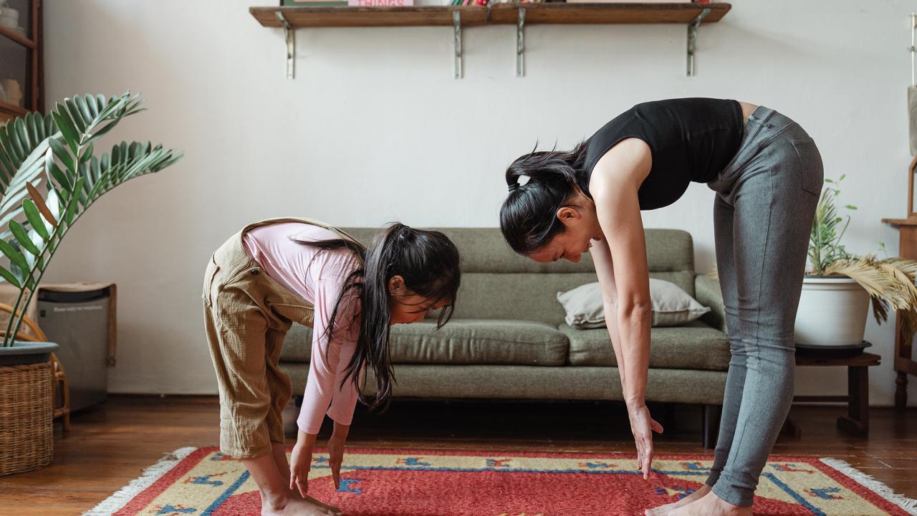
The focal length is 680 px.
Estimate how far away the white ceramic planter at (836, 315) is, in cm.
235.4
